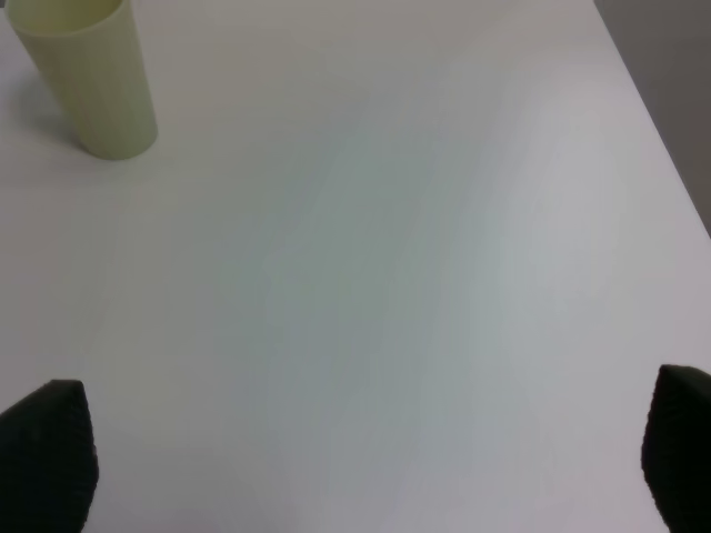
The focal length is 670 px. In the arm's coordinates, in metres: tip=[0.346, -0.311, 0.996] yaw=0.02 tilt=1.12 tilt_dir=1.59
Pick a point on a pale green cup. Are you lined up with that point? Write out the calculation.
Pale green cup: at (90, 78)
Going straight down, the gripper lands: below the image
Offset right in the image ≈ -0.135 m
Offset up in the image ≈ 0.256 m
Image right, in the arm's axes = (cos(yaw), sin(yaw)) = (cos(0.02), sin(0.02)) = (1.000, 0.020)
Image up, in the arm's axes = (-sin(yaw), cos(yaw)) = (-0.020, 1.000)
Move = offset right · image right + offset up · image up = -0.135 · (1.000, 0.020) + 0.256 · (-0.020, 1.000) = (-0.140, 0.253) m
Target = tip + move = (0.346, -0.311) + (-0.140, 0.253) = (0.206, -0.058) m
Length of the move = √((-0.140)² + 0.253²) = 0.289 m
Lined up (within 0.02 m)? 0.289 ≥ 0.02, so no
